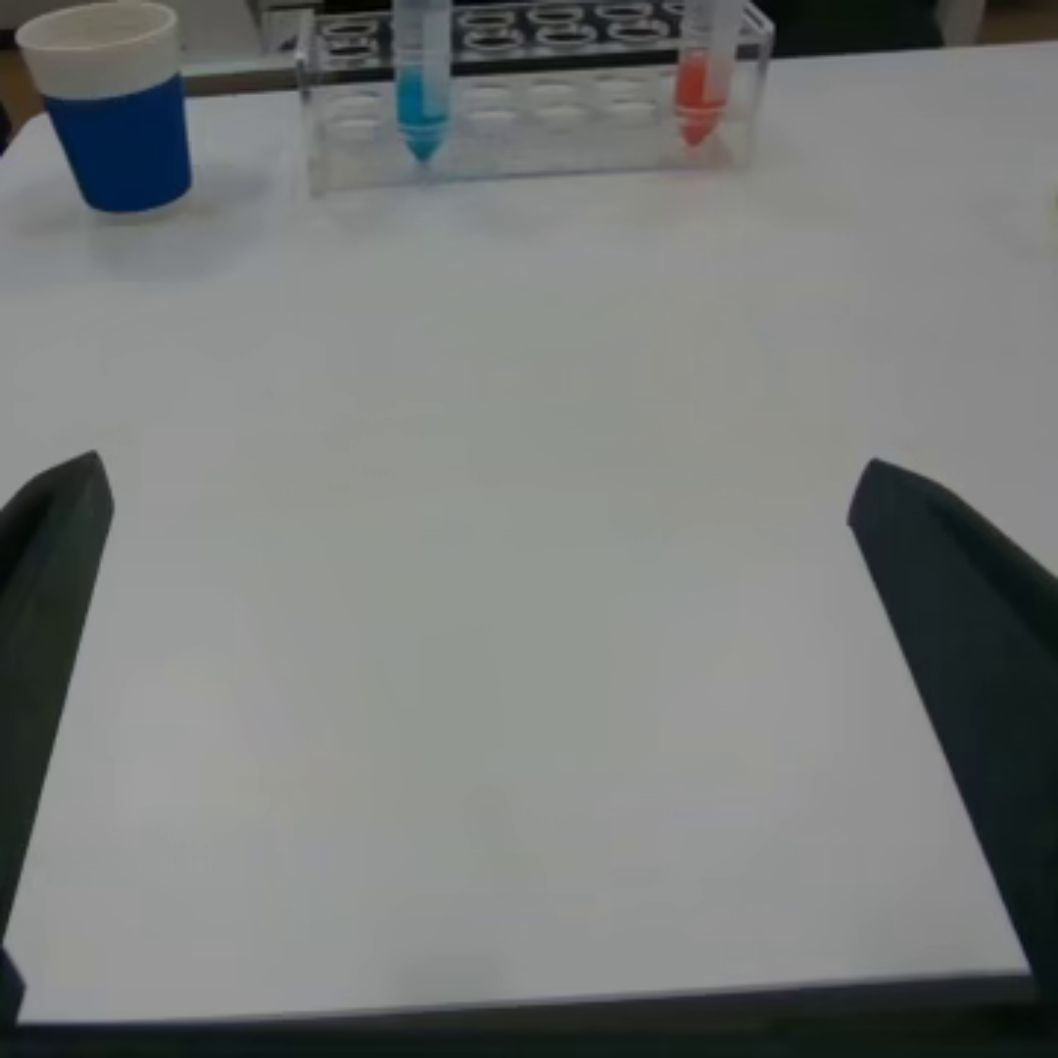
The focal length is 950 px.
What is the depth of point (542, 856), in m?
0.234
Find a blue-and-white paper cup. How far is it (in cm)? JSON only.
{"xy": [101, 48], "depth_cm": 43.5}
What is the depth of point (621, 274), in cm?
43.7
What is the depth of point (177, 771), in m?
0.258
